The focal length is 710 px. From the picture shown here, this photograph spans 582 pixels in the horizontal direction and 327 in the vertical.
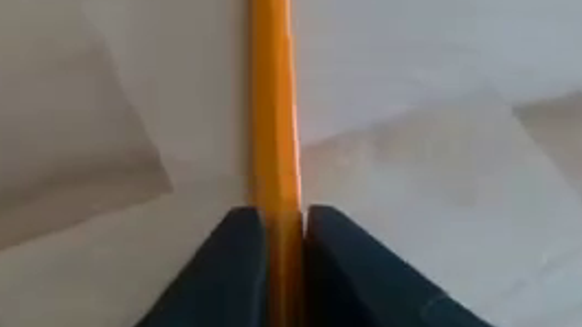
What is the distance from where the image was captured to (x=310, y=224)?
10.0 centimetres

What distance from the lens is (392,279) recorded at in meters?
0.081

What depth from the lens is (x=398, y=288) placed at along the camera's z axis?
7.9cm

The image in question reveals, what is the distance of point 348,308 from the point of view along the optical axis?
0.252 feet
